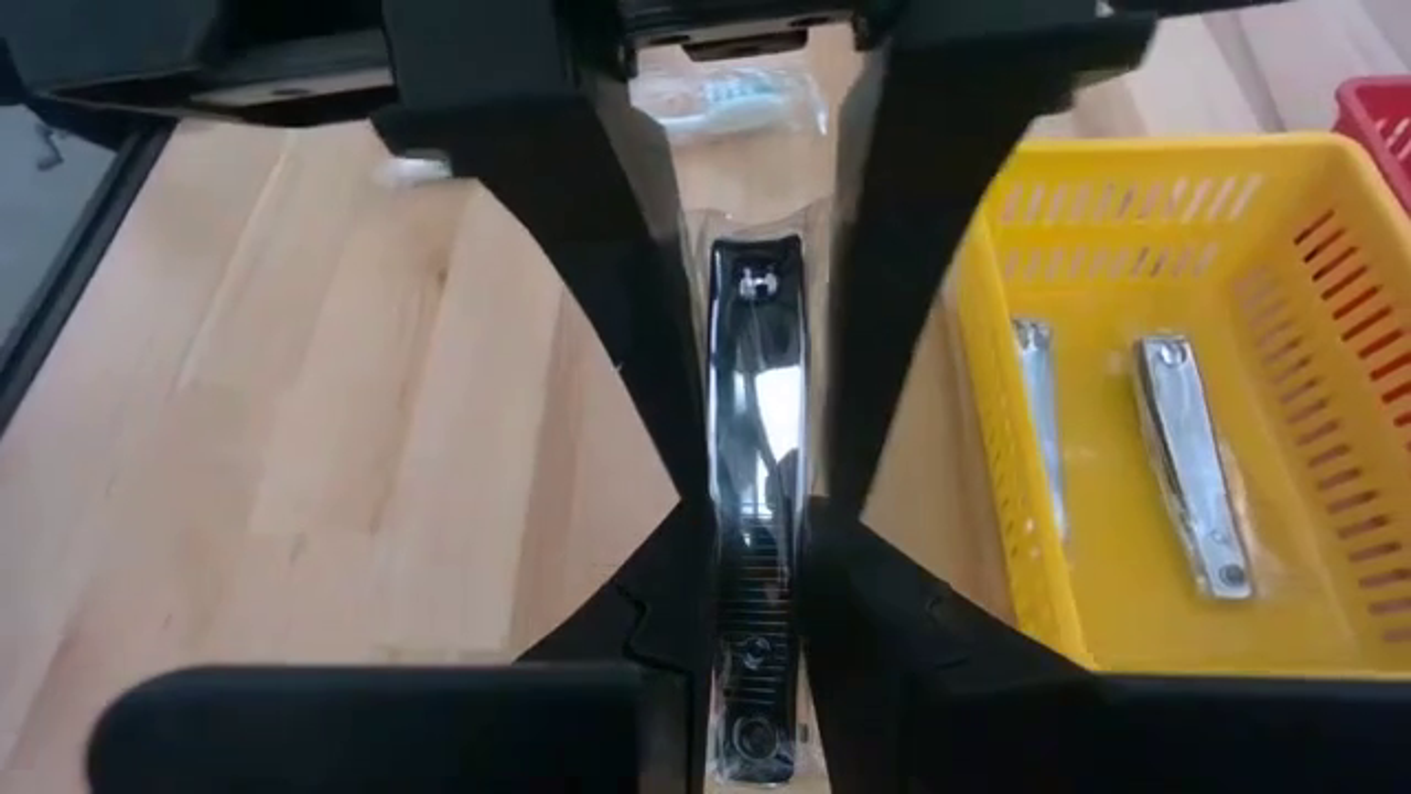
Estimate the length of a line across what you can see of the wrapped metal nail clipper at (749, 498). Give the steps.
Actual span ≈ 1.3 cm
Edge pixels: (712, 499), (807, 498)
Apparent span = √((807 - 712)² + (499 - 498)²) = 95 px
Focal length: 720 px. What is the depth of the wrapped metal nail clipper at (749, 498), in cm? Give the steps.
Depth = focal length × actual span / apparent span = 720 × 1.3 / 95 = 9.9 cm
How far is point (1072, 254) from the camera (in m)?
0.238
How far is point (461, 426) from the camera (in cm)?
24.2
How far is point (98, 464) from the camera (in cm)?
24.4
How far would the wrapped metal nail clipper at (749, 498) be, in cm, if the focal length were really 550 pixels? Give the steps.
Depth = focal length × actual span / apparent span = 550 × 1.3 / 95 = 7.5 cm
